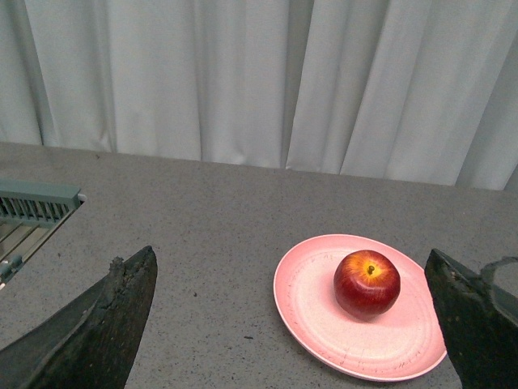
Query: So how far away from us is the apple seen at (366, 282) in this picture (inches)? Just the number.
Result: 15.1
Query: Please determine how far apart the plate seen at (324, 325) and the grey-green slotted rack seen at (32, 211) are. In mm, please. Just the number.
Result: 597
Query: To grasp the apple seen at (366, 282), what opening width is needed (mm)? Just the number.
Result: 84
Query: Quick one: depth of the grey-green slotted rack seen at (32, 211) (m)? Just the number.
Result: 0.638
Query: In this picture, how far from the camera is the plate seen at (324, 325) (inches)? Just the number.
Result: 15.8
